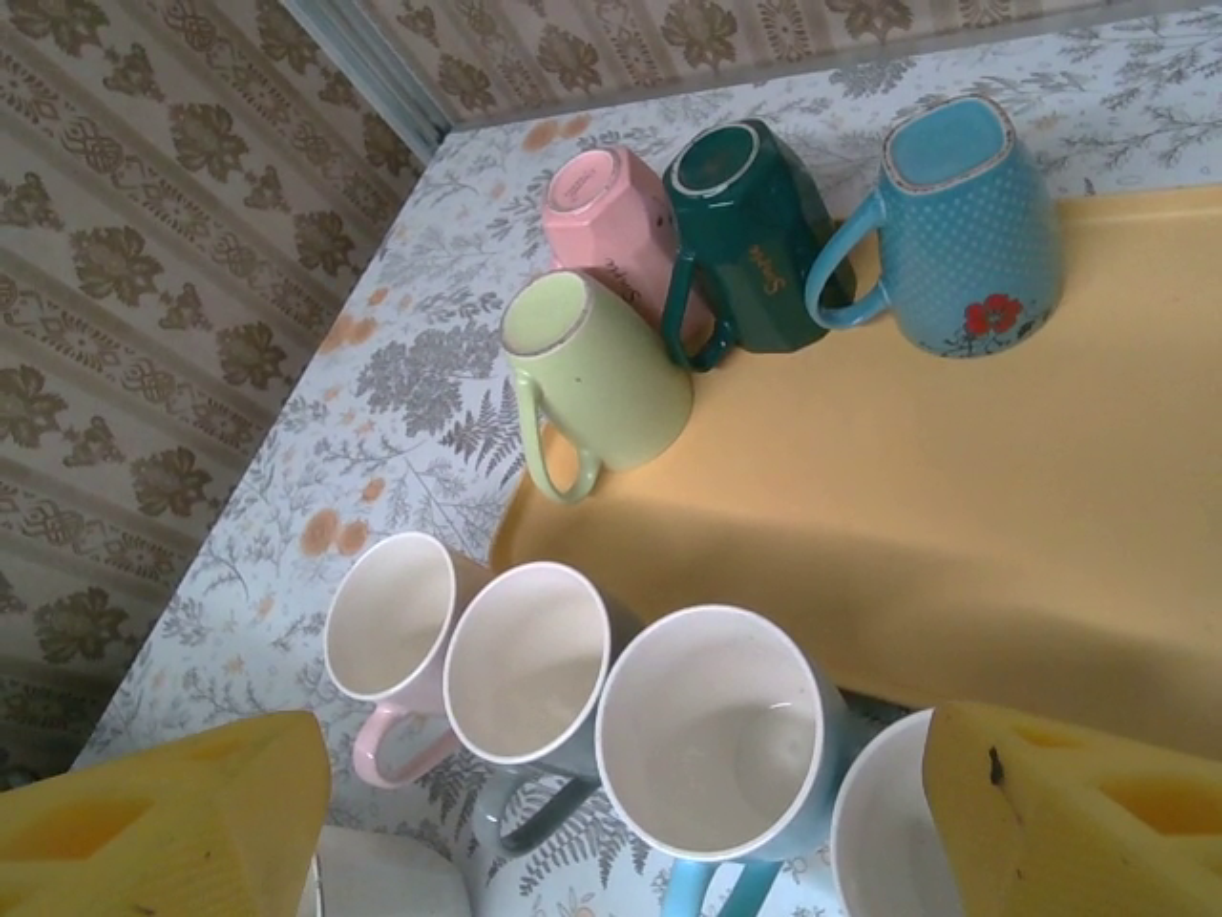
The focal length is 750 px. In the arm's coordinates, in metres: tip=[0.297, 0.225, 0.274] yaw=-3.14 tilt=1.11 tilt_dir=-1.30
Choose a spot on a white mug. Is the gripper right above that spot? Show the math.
White mug: pixel (888, 824)
Where the gripper would land: (949, 884)
Gap right in the image ≈ -0.008 m
Gap up in the image ≈ 0.015 m
Image right, in the arm's axes = (cos(yaw), sin(yaw)) = (cos(-3.14), sin(-3.14)) = (-1.000, -0.002)
Image up, in the arm's axes = (-sin(yaw), cos(yaw)) = (0.002, -1.000)
Move = gap right × image right + gap up × image up = -0.008 × (-1.000, -0.002) + 0.015 × (0.002, -1.000) = (0.008, -0.015) m
Target = tip + move = (0.297, 0.225) + (0.008, -0.015) = (0.305, 0.210) m
Distance to move = √(0.008² + (-0.015)²) = 0.017 m
Lined up (within 0.02 m)? 0.017 < 0.02, so yes
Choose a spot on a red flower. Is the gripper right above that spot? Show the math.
Red flower: pixel (993, 316)
Where the gripper would land: (949, 884)
Gap right in the image ≈ 0.083 m
Gap up in the image ≈ 0.225 m
Image right, in the arm's axes = (cos(yaw), sin(yaw)) = (cos(-3.14), sin(-3.14)) = (-1.000, -0.002)
Image up, in the arm's axes = (-sin(yaw), cos(yaw)) = (0.002, -1.000)
Move = gap right × image right + gap up × image up = 0.083 × (-1.000, -0.002) + 0.225 × (0.002, -1.000) = (-0.083, -0.225) m
Target = tip + move = (0.297, 0.225) + (-0.083, -0.225) = (0.214, 0.000) m
Distance to move = √((-0.083)² + (-0.225)²) = 0.240 m
Lined up (within 0.02 m)? 0.240 ≥ 0.02, so no
